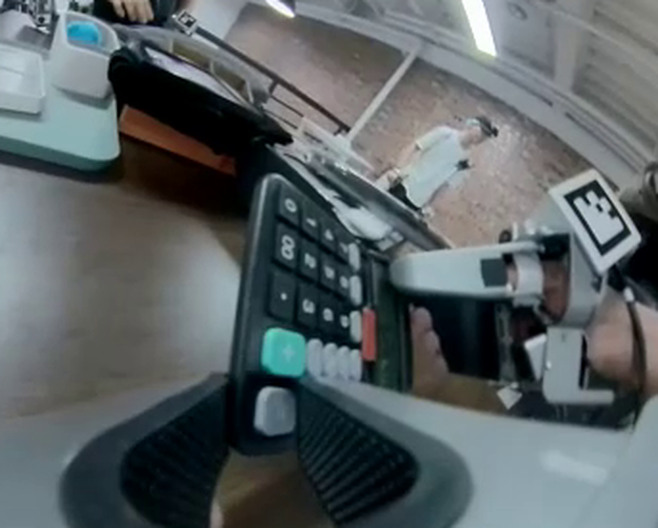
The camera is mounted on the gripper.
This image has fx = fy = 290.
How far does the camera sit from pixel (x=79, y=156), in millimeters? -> 183 mm
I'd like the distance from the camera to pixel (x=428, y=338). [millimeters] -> 240 mm
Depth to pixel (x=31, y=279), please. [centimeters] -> 11.3 cm
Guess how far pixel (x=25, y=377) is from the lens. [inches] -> 3.4 in
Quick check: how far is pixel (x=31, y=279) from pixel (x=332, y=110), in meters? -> 4.653 m
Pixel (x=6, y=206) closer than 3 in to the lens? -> No
